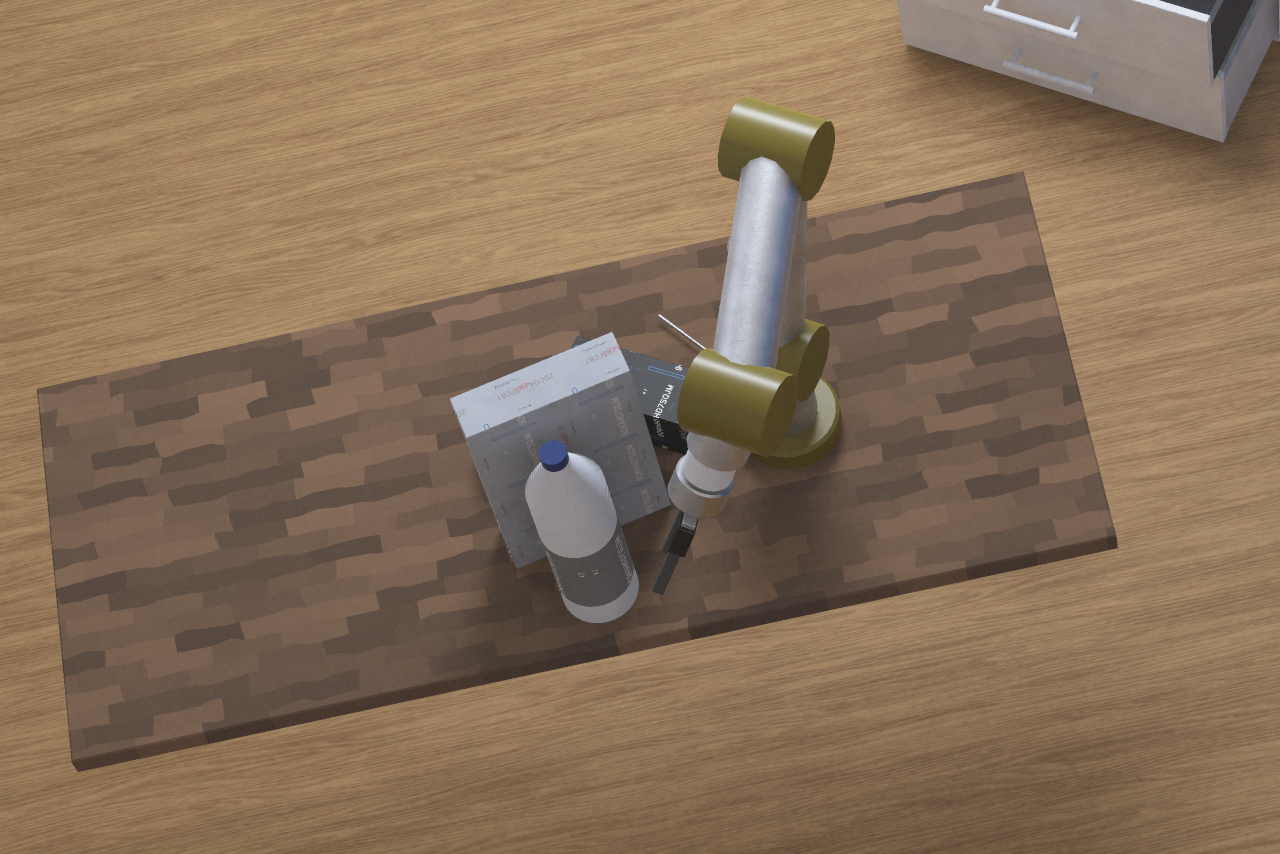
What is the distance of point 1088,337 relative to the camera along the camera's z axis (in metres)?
5.340

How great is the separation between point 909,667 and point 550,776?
1.577 ft

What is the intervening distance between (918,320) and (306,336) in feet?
2.386

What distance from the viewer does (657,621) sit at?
4.486 m

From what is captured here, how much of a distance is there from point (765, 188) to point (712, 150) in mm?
1398

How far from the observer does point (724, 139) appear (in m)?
4.222

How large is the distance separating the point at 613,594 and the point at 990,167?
4.216ft

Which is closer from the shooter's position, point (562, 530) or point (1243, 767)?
point (562, 530)

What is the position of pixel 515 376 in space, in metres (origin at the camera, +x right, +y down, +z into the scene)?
(-0.134, -0.054, 4.322)

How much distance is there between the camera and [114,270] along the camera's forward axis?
5.641 metres

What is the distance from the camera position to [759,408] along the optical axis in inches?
160.77

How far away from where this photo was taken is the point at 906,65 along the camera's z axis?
5606 mm

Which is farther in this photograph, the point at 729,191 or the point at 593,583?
the point at 729,191

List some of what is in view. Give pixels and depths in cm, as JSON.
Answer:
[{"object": "box", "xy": [571, 414], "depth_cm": 433.0}]

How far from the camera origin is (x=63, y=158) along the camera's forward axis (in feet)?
18.876

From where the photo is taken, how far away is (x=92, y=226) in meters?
5.685

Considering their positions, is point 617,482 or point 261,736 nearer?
point 617,482

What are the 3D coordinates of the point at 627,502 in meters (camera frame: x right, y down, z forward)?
(-0.014, 0.085, 4.519)
